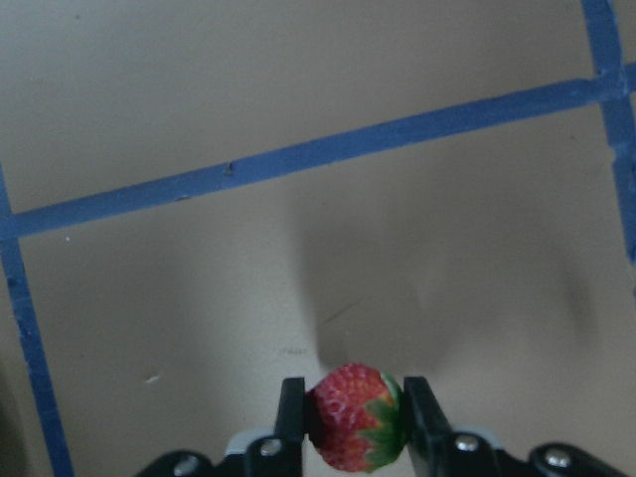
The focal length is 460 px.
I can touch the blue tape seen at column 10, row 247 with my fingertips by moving 0.141 m left, 0.051 m up and 0.035 m forward.
